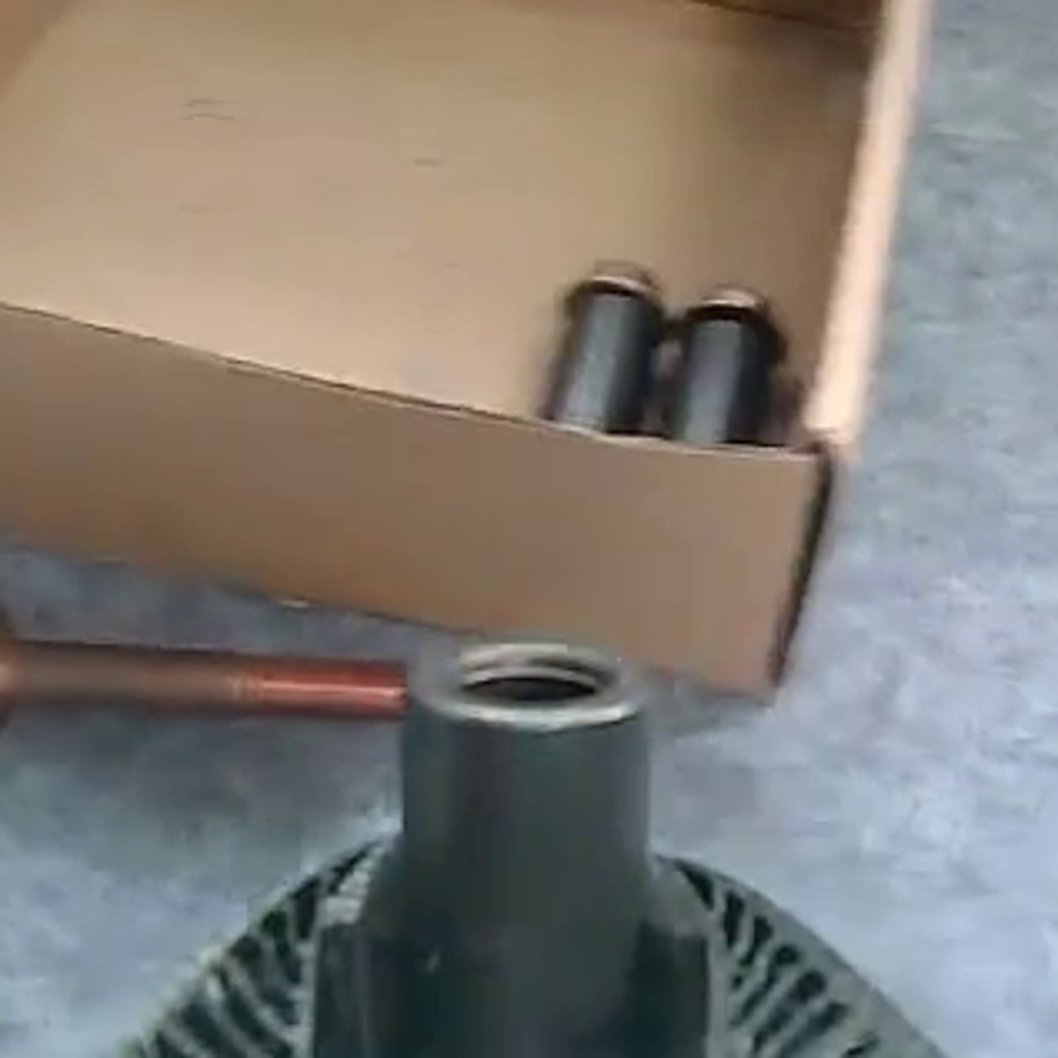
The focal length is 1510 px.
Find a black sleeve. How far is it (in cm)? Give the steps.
Pixel: (525, 809)
Endpoints: (397, 895), (644, 907)
Size in the image = √((644 − 397)² + (907 − 895)²) = 247 px
Actual size ≈ 1.9 cm
Depth = focal length × actual size ÷ size in the image = 1510 × 1.9 ÷ 247 = 11.6 cm
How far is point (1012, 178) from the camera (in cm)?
32.0
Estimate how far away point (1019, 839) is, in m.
0.231
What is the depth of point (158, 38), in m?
0.325
